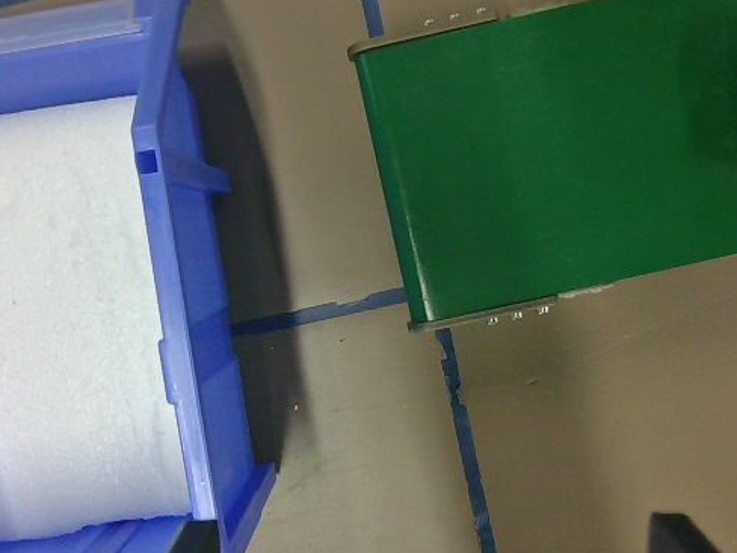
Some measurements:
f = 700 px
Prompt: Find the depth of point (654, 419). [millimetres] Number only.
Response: 449

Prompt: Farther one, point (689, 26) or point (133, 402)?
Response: point (133, 402)

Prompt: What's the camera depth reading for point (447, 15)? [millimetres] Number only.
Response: 440

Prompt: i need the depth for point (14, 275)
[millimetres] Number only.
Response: 425

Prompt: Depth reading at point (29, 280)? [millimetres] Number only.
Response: 425

